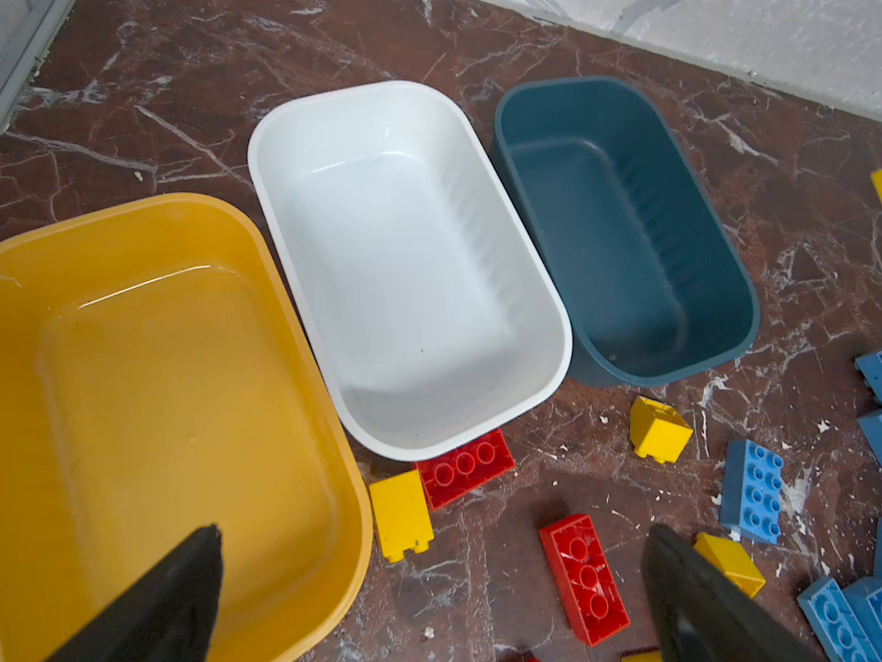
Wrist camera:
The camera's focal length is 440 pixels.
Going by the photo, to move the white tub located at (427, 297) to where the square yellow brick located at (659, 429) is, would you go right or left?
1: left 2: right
2: right

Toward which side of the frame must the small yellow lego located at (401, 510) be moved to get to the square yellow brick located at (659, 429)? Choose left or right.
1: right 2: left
1: right

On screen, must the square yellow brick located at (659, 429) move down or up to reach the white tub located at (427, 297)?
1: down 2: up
2: up

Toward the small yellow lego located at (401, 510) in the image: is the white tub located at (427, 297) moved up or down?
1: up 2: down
2: down

